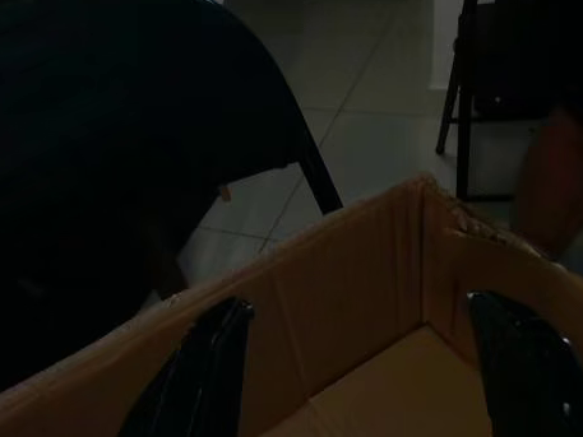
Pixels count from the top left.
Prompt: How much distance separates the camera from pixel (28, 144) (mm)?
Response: 400 mm

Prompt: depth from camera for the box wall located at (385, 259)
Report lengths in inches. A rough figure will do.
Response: 14 in

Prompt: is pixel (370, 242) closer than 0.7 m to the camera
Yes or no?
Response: yes

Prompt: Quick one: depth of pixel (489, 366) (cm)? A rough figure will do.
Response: 10 cm

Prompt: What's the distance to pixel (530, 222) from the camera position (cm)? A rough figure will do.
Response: 80 cm

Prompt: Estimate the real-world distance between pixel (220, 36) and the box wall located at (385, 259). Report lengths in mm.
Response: 232 mm

